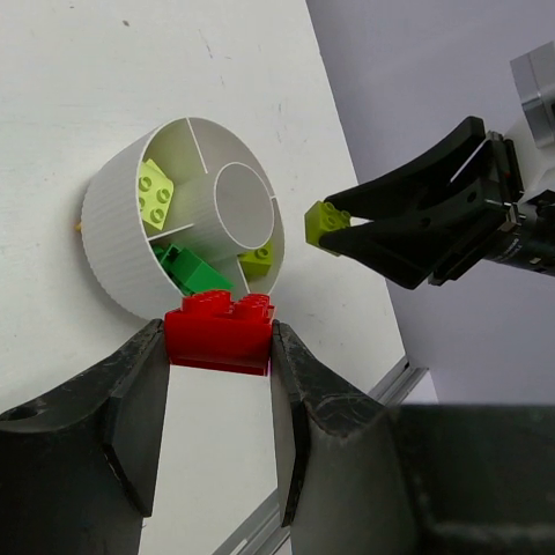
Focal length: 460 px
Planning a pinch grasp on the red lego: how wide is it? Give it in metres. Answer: 0.031 metres
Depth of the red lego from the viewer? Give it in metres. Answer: 0.132 metres
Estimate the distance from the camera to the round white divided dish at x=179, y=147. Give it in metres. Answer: 0.333 metres
